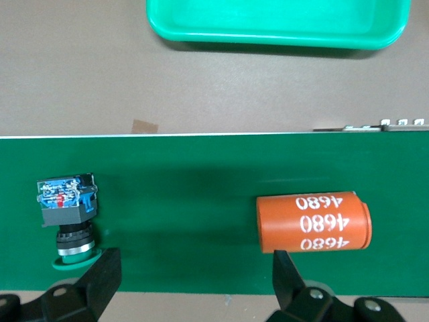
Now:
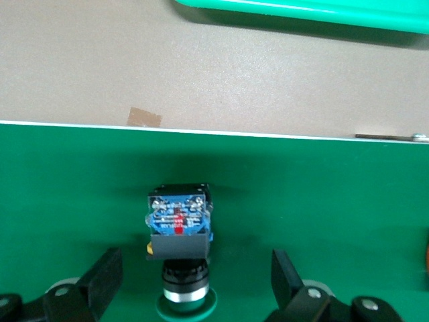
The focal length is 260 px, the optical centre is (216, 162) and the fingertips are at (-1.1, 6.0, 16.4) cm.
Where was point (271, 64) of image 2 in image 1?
[240, 78]
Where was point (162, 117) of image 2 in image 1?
[158, 125]
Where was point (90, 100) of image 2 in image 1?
[102, 116]
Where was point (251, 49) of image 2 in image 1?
[224, 68]
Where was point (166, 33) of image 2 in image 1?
[157, 61]
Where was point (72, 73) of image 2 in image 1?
[87, 96]
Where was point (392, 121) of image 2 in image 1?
[342, 117]
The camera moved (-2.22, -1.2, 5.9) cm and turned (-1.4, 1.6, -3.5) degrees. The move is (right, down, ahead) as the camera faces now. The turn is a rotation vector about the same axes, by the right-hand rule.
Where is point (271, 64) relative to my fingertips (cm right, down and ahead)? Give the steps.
Match in image 1: (240, 78)
Lens distortion: small
With the camera's turn undone = (240, 78) rotated by (1.4, -1.6, 3.5) degrees = (238, 73)
Parallax in x = 238 - 271 = -33 px
Pixels from centre = 238 - 216 = 22 px
Depth = (focal length · move right - pixels from centre · move ahead) / parallax = (260 · (-2.22) - 22 · 5.9) / (-33) = (-577.2 - 129.8) / (-33) = -707 / (-33) = 21.4 cm
Right of the camera = (x - centre x) · depth / focal length = (271 - 216) · 21.4 / 260 = 4.5 cm
Down from the camera = (y - centre y) · depth / focal length = (64 - 162) · 21.4 / 260 = -8.1 cm
From the fingertips = (right, down, depth) - fingertips = (4.5, -8.1, 21.4) - (-1.1, 6.0, 16.4) = (5.6, -14.1, 5.0) cm
Would closing now pinch that exact spot? no
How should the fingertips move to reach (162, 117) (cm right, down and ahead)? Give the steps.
Match in image 1: (158, 125)
Lens distortion: small
With the camera's turn undone = (158, 125) rotated by (1.4, -1.6, 3.5) degrees = (153, 114)
Parallax in x = 153 - 162 = -9 px, too small to triangulate
Depth by eye ≈ 23.2 cm
Right of the camera = (x - centre x) · depth / focal length = (162 - 216) · 23.2 / 260 = -4.8 cm
Down from the camera = (y - centre y) · depth / focal length = (117 - 162) · 23.2 / 260 = -4.0 cm
From the fingertips = (right, down, depth) - fingertips = (-4.8, -4.0, 23.2) - (-1.1, 6.0, 16.4) = (-3.7, -10.0, 6.8) cm
Would closing now pinch that exact spot? no
